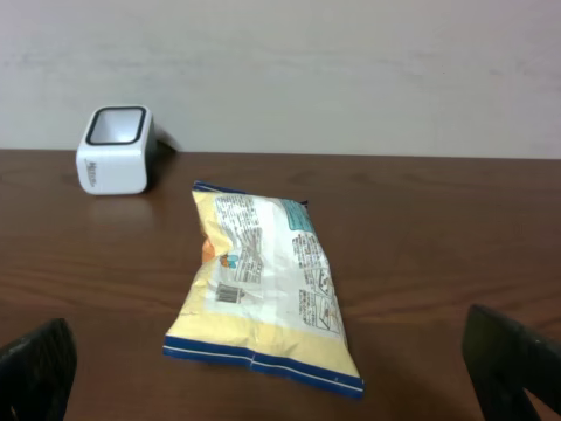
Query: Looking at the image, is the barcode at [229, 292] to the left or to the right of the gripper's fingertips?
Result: left
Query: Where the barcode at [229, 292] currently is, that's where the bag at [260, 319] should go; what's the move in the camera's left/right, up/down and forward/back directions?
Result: left 21 mm, up 13 mm, forward 20 mm
